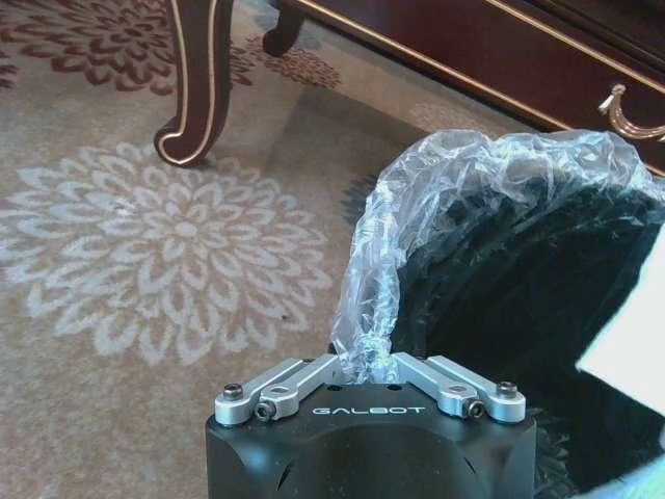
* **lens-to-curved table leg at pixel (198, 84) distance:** 610 mm
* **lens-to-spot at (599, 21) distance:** 495 mm
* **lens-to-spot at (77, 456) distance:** 365 mm
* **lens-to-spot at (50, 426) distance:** 374 mm
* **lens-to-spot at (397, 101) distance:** 1375 mm
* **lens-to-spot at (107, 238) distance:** 543 mm
